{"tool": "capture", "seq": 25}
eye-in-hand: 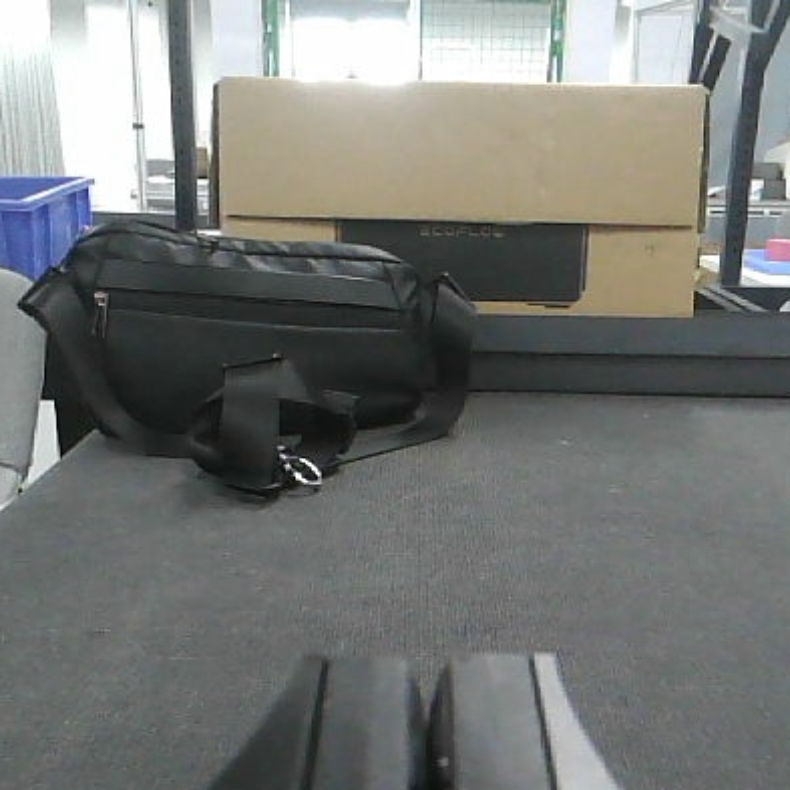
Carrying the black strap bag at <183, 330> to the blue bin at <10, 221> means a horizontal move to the left in the frame.
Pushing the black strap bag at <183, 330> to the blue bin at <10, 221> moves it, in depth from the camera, farther
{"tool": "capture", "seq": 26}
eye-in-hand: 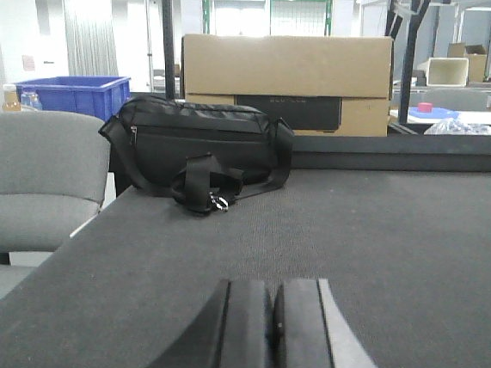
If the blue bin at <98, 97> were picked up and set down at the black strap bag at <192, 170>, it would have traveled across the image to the right.
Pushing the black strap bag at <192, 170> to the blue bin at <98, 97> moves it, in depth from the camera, farther
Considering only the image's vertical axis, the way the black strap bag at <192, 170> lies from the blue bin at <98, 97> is down.
